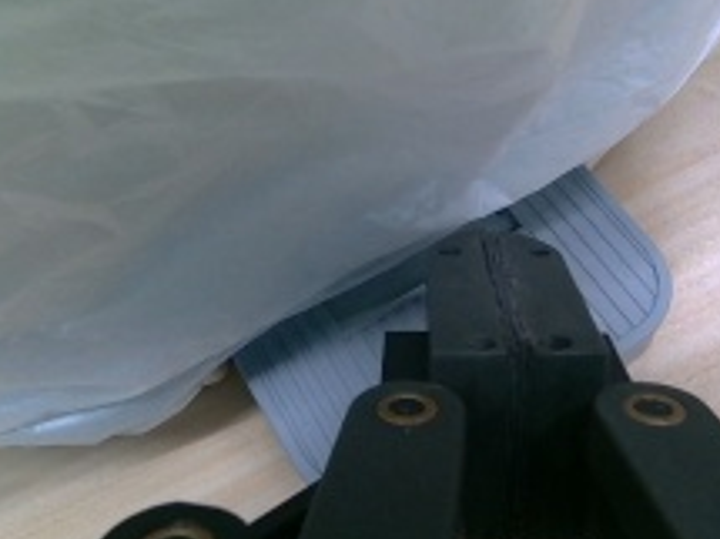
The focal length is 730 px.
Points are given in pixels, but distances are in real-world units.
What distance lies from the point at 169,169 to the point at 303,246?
25mm

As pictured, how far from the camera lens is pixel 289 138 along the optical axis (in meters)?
0.078

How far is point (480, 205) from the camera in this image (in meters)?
0.095

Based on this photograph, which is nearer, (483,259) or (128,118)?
(128,118)

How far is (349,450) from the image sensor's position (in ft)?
0.200

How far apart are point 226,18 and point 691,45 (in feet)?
0.234

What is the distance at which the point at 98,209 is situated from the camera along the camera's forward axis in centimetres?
7.7

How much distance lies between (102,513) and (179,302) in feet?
0.164

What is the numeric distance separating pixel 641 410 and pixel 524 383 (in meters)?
0.012

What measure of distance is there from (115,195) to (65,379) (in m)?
0.034

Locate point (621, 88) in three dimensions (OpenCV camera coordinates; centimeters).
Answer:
(3.7, -2.5, 9.9)

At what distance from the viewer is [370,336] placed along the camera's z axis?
11.7cm

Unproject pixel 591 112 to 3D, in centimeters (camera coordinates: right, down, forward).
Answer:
(3.3, -2.2, 10.0)

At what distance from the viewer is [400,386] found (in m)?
0.071

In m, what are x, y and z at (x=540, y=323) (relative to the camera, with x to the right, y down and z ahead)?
(0.020, 0.006, 0.078)

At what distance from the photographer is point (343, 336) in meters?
0.121

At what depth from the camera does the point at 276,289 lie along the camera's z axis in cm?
10.0

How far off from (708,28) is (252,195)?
0.070 metres

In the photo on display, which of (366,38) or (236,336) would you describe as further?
(236,336)

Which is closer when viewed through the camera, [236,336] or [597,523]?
[597,523]

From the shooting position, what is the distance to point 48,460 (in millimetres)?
133
